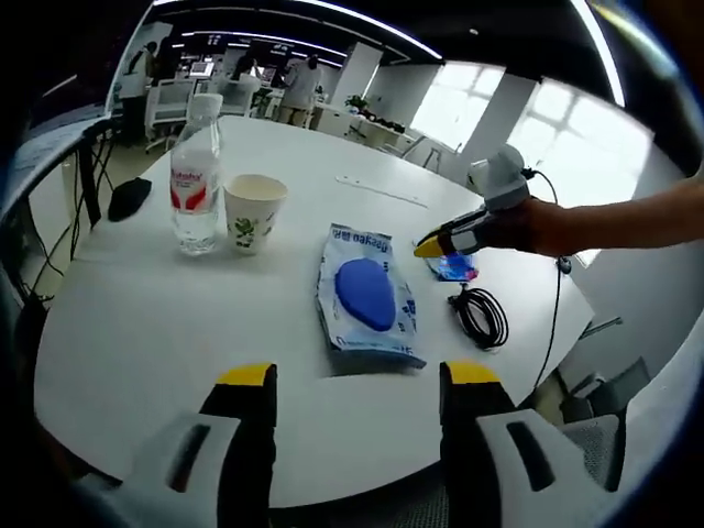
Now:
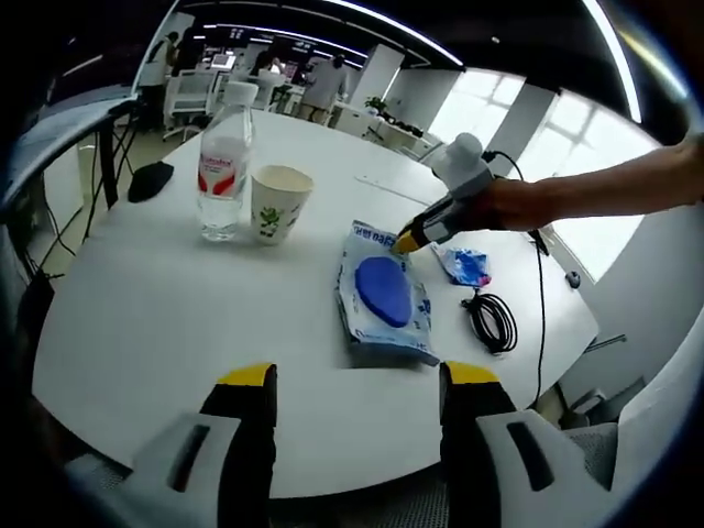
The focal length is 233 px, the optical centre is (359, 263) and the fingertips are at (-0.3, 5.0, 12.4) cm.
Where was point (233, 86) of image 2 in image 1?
[200, 98]
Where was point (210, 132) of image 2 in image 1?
[181, 146]
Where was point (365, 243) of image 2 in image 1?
[345, 246]
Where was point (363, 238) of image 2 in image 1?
[342, 240]
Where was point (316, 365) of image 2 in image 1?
[300, 374]
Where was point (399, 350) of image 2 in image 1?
[383, 355]
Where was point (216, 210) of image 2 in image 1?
[191, 225]
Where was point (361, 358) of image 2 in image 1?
[343, 365]
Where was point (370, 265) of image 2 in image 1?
[350, 268]
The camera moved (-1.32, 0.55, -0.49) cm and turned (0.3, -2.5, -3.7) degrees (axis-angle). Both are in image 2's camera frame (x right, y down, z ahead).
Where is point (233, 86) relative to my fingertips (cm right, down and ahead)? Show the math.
Match in image 1: (200, 98)
Lens distortion: too large to triangulate
Depth by eye ≈ 13.7 cm
Right of the camera ≈ -11.1 cm
Down from the camera ≈ -15.7 cm
Offset = (right, down, depth) - fingertips = (-11.1, -15.7, 13.7) - (-0.3, 5.0, 12.4) = (-10.8, -20.7, 1.3) cm
Between the fingers? no
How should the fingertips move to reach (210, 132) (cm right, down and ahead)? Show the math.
Match in image 1: (181, 146)
Lens distortion: too large to triangulate
Depth by eye ≈ 15.6 cm
Right of the camera ≈ -13.7 cm
Down from the camera ≈ -12.1 cm
Offset = (right, down, depth) - fingertips = (-13.7, -12.1, 15.6) - (-0.3, 5.0, 12.4) = (-13.4, -17.1, 3.2) cm
Between the fingers? no
